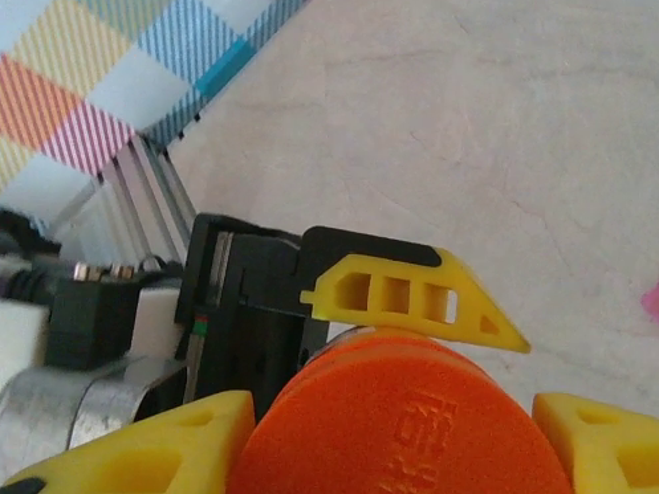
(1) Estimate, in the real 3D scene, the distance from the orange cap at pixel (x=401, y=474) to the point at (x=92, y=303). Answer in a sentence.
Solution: In the real scene, the orange cap at pixel (x=401, y=474) and the point at (x=92, y=303) are separated by 64 millimeters, point to point.
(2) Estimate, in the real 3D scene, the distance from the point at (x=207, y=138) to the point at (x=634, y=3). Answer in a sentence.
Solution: In the real scene, the point at (x=207, y=138) and the point at (x=634, y=3) are separated by 424 millimeters, point to point.
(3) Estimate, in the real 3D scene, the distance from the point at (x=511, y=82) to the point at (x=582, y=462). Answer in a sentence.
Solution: In the real scene, the point at (x=511, y=82) and the point at (x=582, y=462) are separated by 374 millimeters, point to point.
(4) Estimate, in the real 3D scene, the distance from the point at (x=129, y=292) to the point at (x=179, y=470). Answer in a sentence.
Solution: In the real scene, the point at (x=129, y=292) and the point at (x=179, y=470) are separated by 54 millimeters, point to point.
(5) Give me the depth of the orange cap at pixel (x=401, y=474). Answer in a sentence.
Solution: Measured from the camera, the orange cap at pixel (x=401, y=474) is 71 millimeters away.
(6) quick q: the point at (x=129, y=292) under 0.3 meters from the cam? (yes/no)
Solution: Yes.
